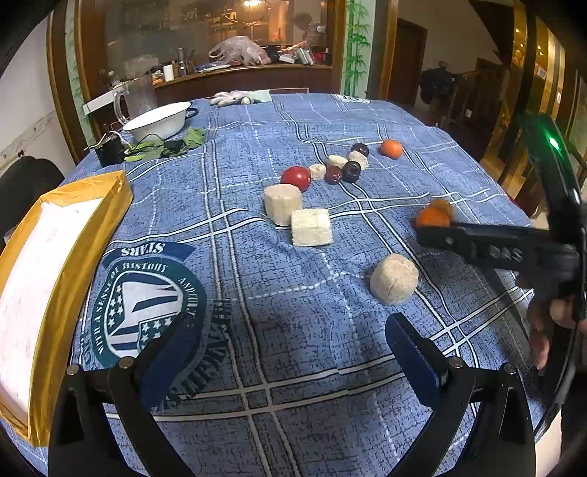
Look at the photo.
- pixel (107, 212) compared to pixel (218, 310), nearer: Pixel (218, 310).
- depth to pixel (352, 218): 21.6 centimetres.
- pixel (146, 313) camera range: 13.7 centimetres.
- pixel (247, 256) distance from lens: 18.4 centimetres.
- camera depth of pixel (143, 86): 34.6 centimetres.
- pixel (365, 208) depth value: 22.6 centimetres.
